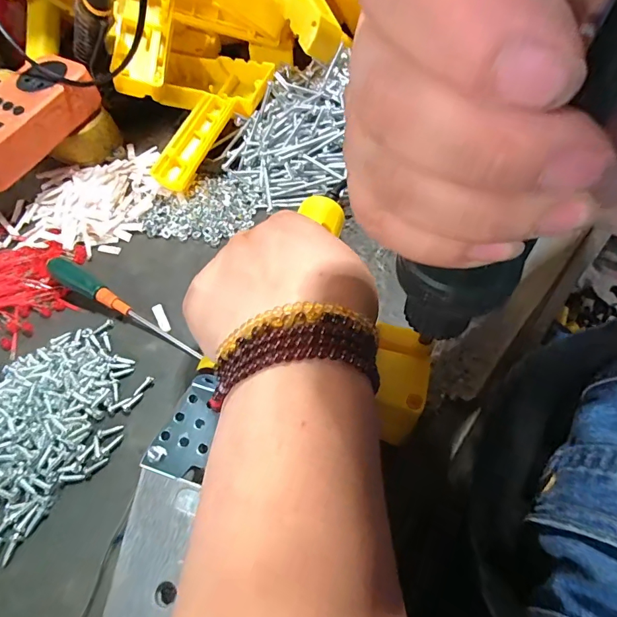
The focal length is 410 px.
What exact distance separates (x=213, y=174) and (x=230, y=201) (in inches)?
1.48

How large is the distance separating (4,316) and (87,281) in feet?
0.206

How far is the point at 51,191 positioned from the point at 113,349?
0.187 metres

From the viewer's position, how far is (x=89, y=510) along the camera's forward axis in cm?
20.8

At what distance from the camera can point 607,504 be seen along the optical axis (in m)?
0.148

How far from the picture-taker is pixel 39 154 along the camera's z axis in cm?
32.0

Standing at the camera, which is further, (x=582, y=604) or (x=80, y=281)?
(x=80, y=281)

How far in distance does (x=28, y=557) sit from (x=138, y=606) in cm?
7.7

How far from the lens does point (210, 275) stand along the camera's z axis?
194mm

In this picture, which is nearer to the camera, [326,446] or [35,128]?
[326,446]

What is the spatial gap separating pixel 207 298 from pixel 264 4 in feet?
0.954

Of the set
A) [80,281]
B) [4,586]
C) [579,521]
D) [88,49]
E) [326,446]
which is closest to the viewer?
[326,446]

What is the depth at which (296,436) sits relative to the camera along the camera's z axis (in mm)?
128

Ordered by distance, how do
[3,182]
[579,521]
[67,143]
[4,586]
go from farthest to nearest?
[67,143] → [3,182] → [4,586] → [579,521]

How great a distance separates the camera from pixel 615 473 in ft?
0.504

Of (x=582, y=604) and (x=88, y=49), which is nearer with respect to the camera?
(x=582, y=604)

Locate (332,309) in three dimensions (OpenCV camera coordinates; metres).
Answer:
(0.009, 0.000, 0.158)

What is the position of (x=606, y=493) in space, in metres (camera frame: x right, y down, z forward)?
(0.104, 0.065, 0.150)

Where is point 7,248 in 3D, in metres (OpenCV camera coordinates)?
(-0.240, -0.048, 0.317)

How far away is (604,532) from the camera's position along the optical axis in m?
0.144

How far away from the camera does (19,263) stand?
298 millimetres

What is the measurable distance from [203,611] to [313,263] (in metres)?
0.128

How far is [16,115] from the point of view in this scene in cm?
30.6
